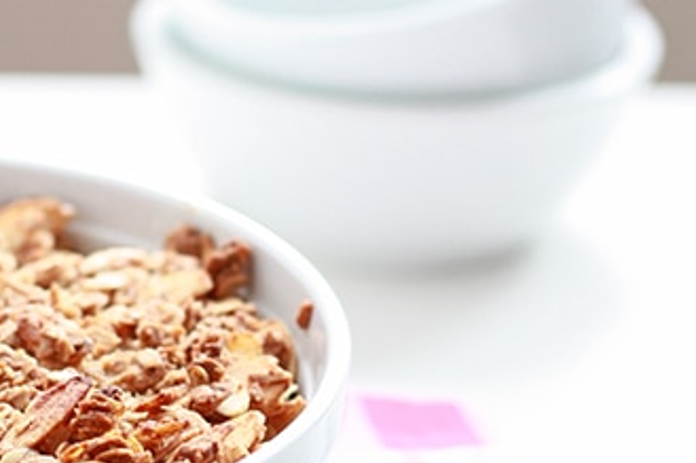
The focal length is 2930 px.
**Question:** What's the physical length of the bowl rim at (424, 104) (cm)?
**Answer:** 14.8 cm

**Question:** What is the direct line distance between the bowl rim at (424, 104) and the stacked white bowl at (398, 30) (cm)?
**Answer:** 2.3 cm

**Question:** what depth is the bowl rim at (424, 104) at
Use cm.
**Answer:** 82.7 cm

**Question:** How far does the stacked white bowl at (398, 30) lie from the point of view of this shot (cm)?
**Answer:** 81.9 cm

